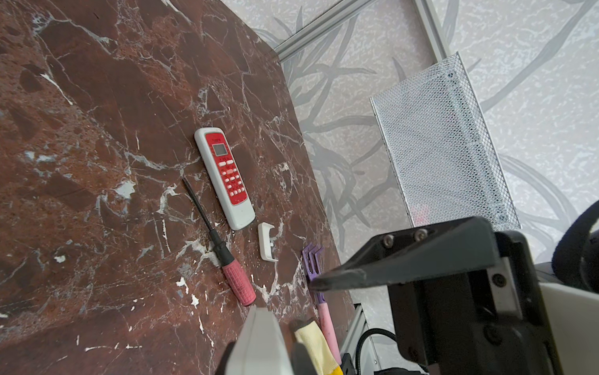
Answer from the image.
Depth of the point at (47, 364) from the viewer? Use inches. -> It's roughly 5.7 in from the lens.
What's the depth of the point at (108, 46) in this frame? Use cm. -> Around 26.6 cm.
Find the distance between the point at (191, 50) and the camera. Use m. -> It's about 0.400 m away.
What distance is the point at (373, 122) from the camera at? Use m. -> Estimated at 0.758 m.
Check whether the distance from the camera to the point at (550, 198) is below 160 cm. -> yes
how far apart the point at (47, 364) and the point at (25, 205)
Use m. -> About 0.098 m, straight-line.
